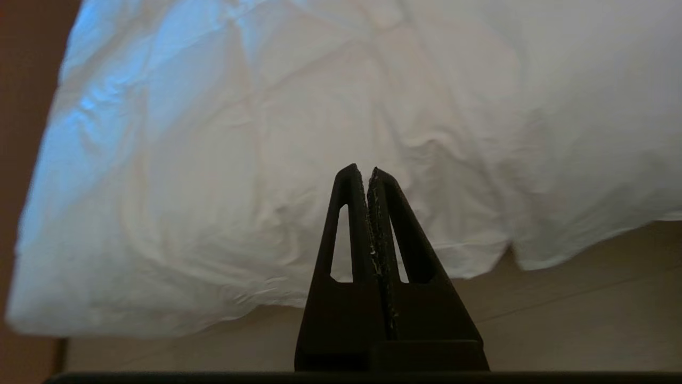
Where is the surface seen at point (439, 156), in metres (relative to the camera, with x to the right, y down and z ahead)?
(0.164, -0.063, 0.584)

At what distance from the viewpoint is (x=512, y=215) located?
66.1 centimetres

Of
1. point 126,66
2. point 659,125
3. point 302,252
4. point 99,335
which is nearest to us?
point 659,125

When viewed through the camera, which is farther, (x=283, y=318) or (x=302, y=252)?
(x=283, y=318)

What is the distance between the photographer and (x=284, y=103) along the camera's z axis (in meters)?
0.708

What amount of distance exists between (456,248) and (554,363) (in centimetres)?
46.5

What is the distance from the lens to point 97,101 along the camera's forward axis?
3.303 ft

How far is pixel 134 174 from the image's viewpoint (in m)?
0.816

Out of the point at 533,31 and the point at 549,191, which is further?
the point at 549,191

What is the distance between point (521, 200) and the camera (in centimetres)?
62.3

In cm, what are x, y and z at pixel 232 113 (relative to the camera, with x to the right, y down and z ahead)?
(-24.3, -17.5, 75.8)

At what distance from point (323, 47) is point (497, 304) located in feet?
2.649

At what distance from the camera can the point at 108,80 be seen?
1026 mm

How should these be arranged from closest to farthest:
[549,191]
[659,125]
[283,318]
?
[659,125]
[549,191]
[283,318]

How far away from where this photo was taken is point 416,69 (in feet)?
1.964

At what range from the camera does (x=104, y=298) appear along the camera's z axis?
0.850 meters

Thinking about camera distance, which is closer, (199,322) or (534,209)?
(534,209)

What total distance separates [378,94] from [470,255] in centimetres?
38.0

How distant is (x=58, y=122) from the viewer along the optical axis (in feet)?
3.422

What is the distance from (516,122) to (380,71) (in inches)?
9.82

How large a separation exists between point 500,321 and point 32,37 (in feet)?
9.095

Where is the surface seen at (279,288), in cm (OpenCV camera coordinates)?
(-14.7, 22.2, 80.3)

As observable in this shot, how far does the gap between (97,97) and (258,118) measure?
63.7 cm
